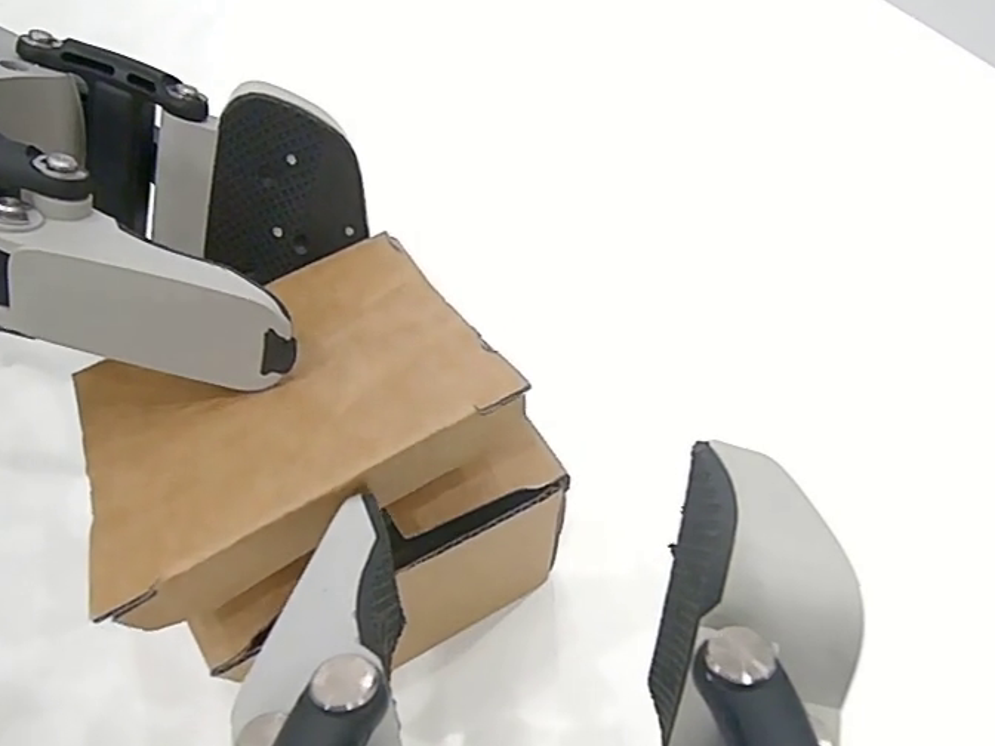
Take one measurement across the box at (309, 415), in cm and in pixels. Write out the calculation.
True span ≈ 8.4 cm
Opposite edges: (93, 517), (479, 336)
Span in the image = √((479 − 93)² + (517 − 336)²) = 426 px
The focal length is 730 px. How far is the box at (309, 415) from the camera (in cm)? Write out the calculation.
Distance from the camera = focal length × true span ÷ span in the image = 730 × 8.4 ÷ 426 = 14.4 cm
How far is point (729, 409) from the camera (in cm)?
25.6
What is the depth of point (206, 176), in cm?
16.6
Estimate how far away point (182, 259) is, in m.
0.135
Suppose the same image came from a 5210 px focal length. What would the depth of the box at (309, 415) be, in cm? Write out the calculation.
Distance from the camera = focal length × true span ÷ span in the image = 5210 × 8.4 ÷ 426 = 102.7 cm
